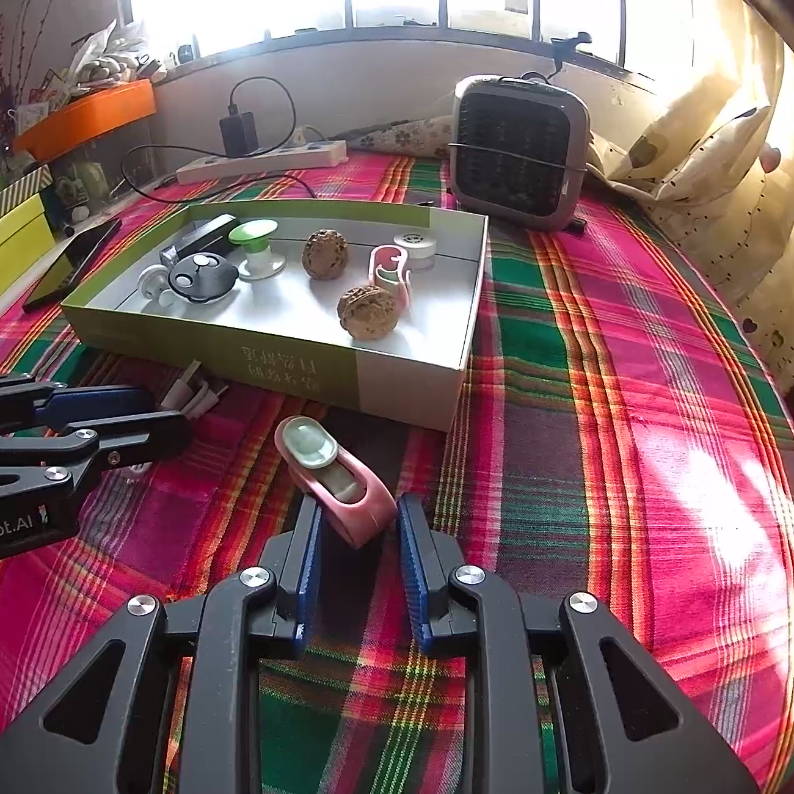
To place the pink clip @ (364, 517) at the plaid cloth @ (622, 453), which direction across the image would it travel, left or right?
[A] right [B] left
[A]
If the robot picked up the cardboard box @ (388, 371), would it need to carry it left or right to reach the plaid cloth @ (622, 453)?
[A] right [B] left
[A]
The pink clip @ (364, 517) remains still. In the picture, must the cardboard box @ (388, 371) travel down or up to get to it?
[A] up [B] down
[B]
